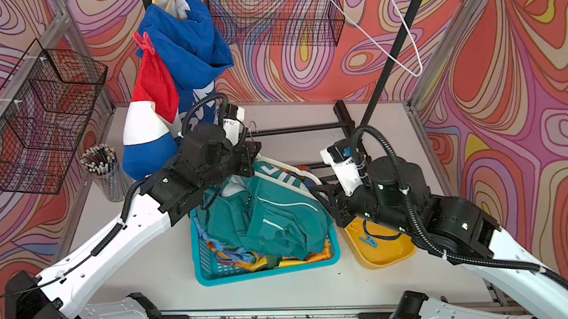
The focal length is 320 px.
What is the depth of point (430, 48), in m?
1.08
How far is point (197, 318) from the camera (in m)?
0.79
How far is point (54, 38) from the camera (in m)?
0.87
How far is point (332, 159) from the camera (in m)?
0.55
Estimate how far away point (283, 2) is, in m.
0.97
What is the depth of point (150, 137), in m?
0.59
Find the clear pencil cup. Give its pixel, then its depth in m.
(99, 163), 0.839 m
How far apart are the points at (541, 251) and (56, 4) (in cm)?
139.1
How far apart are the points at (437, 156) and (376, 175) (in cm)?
82.3
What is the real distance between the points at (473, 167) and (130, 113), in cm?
96.1
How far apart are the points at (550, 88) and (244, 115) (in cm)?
67.4
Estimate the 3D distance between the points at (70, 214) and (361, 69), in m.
1.09
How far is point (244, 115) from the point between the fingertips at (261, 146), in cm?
10.4
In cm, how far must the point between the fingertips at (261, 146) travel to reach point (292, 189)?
11.9
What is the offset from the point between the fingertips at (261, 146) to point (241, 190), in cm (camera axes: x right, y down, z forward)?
-4.5, 11.4, 8.8
